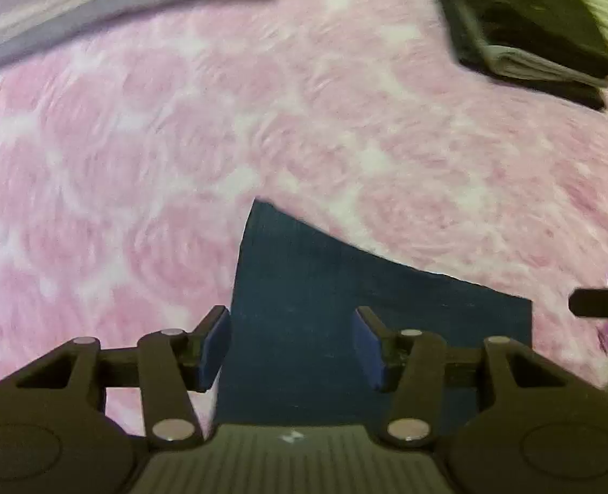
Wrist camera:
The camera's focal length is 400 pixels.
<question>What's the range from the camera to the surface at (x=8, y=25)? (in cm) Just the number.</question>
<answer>43.4</answer>
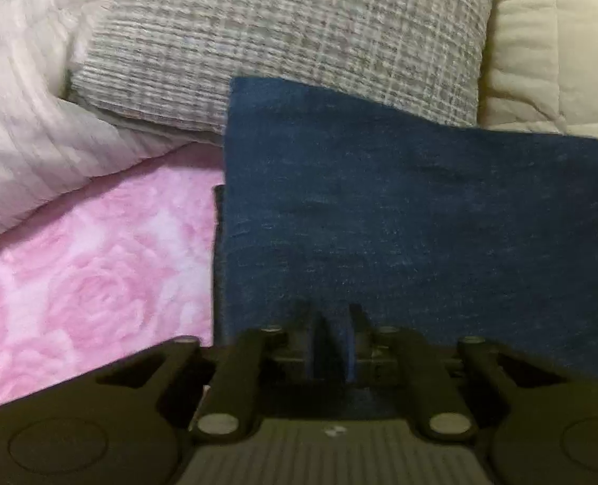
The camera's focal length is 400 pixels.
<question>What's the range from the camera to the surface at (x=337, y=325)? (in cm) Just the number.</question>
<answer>16.5</answer>
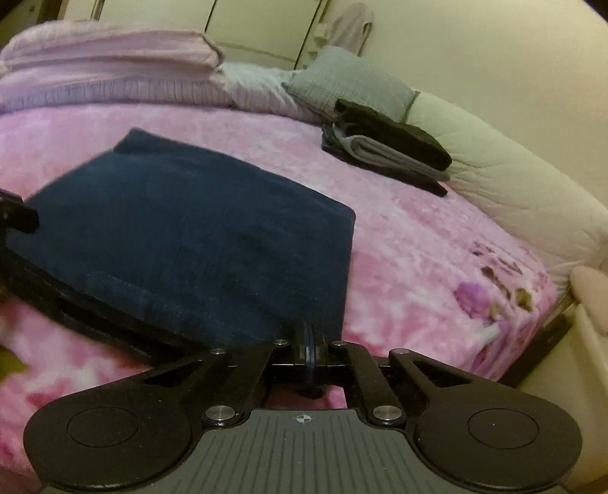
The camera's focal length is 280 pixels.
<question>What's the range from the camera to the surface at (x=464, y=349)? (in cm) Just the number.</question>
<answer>22.1</answer>
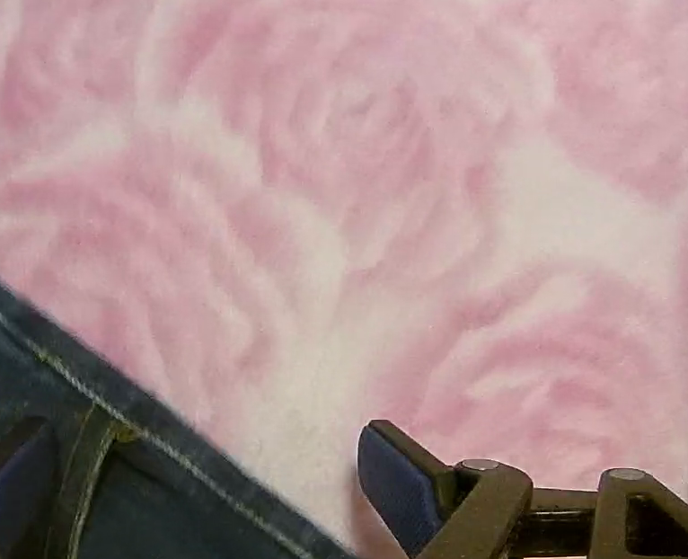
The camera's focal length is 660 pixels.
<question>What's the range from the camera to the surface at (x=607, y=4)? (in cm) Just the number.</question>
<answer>28.9</answer>
